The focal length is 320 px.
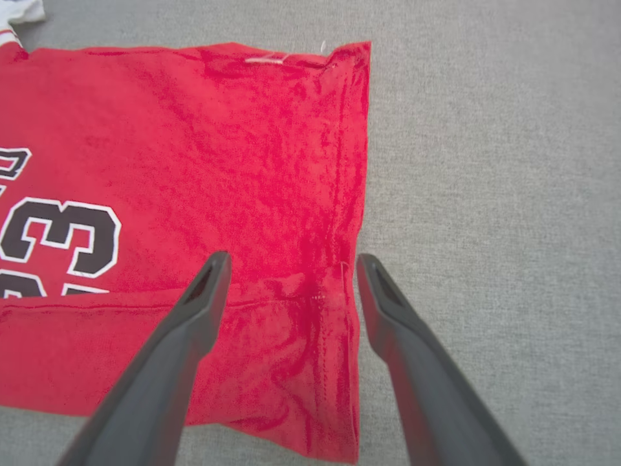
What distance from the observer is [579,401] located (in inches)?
6.67

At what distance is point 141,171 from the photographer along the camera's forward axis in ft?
0.642

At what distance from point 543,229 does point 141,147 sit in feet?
0.834

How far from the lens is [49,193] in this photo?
0.619 feet

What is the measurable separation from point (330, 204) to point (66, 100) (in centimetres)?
20.5

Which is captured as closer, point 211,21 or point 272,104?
point 272,104

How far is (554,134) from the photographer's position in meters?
0.222

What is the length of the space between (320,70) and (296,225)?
0.118 meters

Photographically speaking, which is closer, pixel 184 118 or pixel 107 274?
pixel 107 274

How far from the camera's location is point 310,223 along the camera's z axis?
0.189 m

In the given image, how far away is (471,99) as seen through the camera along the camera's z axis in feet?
0.749

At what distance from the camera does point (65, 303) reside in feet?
0.567

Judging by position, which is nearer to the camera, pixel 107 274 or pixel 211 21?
pixel 107 274

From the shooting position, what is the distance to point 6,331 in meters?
0.169

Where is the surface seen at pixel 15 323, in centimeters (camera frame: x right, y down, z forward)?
(-17.5, 5.4, 17.0)

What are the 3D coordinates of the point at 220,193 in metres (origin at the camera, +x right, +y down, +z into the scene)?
(-0.056, -0.025, 0.194)

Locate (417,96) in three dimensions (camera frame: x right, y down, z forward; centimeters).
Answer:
(7.4, -9.5, 22.6)

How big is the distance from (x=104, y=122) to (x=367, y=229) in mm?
192

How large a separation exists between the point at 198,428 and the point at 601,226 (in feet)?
0.853

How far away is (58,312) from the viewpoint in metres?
0.172

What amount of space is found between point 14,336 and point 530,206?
12.49 inches
